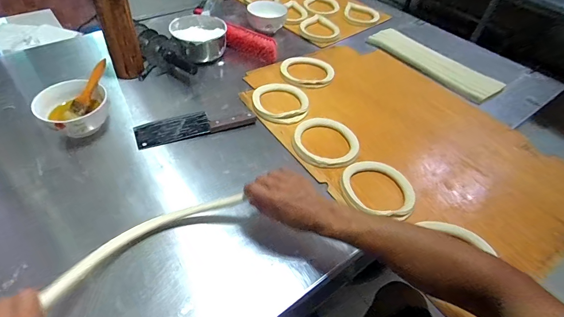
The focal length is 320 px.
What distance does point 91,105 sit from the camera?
72.3 centimetres

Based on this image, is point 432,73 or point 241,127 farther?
point 432,73

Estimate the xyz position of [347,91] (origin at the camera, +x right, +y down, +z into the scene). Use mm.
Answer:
(202, -208, 1038)

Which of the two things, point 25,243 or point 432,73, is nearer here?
point 25,243

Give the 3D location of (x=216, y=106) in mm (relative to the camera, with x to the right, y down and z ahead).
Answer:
(-181, -141, 864)

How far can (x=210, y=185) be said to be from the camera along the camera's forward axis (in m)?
0.679

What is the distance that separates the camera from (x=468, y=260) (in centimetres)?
42.2

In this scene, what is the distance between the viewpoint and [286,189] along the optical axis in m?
0.519

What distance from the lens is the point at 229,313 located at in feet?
1.715

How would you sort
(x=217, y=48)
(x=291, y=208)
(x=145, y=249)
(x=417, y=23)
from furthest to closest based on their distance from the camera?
(x=417, y=23), (x=217, y=48), (x=145, y=249), (x=291, y=208)

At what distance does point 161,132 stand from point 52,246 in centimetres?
32.8

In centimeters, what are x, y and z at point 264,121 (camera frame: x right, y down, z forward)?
(-4.7, -9.4, 82.7)

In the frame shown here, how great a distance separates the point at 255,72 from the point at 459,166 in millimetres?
595

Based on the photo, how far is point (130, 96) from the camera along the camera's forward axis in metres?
0.832

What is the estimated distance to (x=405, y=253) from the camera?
1.502 feet

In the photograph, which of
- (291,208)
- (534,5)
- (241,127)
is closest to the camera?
(291,208)

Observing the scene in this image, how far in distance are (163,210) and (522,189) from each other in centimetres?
74.6

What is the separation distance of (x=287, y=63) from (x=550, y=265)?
76.3 cm

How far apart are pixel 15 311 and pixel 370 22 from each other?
1295mm

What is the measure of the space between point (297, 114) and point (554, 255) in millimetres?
581

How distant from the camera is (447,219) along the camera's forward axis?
26.55 inches

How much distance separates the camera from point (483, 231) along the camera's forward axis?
65.4cm
